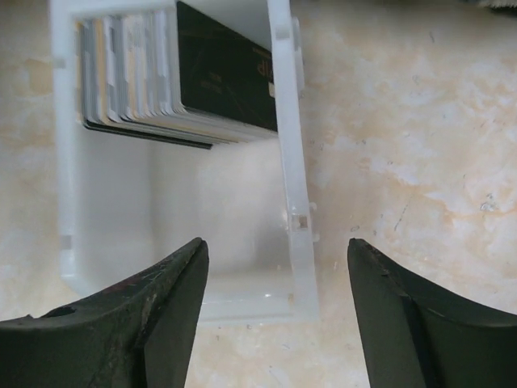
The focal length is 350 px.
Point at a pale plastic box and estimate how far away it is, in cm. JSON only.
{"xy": [151, 194], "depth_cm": 24.4}
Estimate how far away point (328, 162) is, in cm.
23.6
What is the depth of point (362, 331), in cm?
12.5
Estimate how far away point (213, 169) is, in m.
0.24
